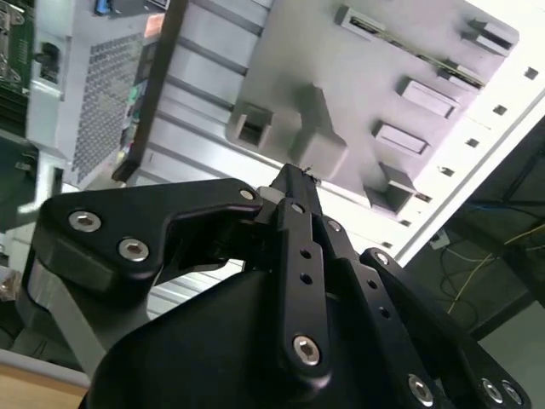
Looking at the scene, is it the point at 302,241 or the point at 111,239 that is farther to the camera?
the point at 302,241

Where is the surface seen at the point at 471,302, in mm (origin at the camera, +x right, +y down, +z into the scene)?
(973, 483, 1622)

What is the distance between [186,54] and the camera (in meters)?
0.33

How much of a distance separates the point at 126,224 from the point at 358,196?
0.36 meters

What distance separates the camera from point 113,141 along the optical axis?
302 millimetres

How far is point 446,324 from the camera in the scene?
9.7 centimetres

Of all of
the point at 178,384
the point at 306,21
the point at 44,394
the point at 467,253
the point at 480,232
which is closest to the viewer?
the point at 178,384

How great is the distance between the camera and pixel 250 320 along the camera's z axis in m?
0.07

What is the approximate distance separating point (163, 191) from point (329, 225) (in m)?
0.06

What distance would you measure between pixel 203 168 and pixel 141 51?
0.15 meters

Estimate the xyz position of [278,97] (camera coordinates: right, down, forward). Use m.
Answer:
(0.007, -0.106, 0.339)

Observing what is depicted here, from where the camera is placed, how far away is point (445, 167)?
38.7 cm

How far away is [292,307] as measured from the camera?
72 millimetres

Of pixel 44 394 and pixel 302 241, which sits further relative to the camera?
pixel 44 394

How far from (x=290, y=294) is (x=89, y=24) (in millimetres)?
188

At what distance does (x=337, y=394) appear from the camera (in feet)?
0.21

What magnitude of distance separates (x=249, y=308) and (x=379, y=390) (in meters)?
0.03

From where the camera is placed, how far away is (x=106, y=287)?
2.63 inches

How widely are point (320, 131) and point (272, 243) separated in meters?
0.13

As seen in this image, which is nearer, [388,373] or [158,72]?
[388,373]

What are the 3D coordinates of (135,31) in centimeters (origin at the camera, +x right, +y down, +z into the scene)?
(-10.0, -12.7, 24.6)

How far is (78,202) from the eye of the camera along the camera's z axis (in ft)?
0.25

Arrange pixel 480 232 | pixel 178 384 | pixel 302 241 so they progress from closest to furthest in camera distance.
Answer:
pixel 178 384 → pixel 302 241 → pixel 480 232
